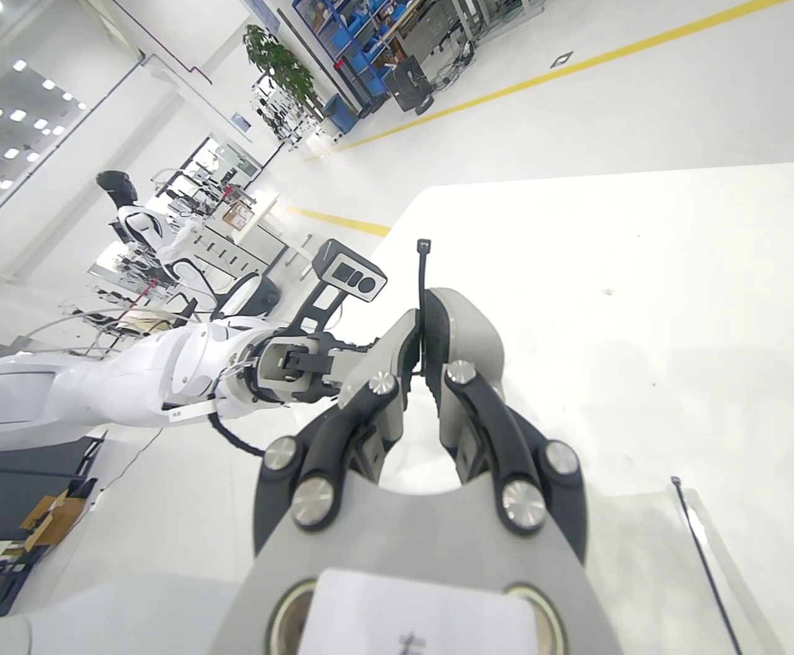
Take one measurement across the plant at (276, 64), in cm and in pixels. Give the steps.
True size ≈ 51.3 cm
Edge pixels: (268, 75), (290, 50)
Apparent size = √((290 - 268)² + (75 - 50)²) = 33 px
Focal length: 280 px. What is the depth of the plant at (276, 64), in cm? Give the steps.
Distance from the camera = focal length · true size / apparent size = 280 · 51.3 / 33 = 435.3 cm
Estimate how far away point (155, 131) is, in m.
4.769
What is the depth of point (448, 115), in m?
2.662
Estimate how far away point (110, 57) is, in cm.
436.4
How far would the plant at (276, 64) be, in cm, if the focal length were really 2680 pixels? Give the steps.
Distance from the camera = focal length · true size / apparent size = 2680 · 51.3 / 33 = 4166.2 cm
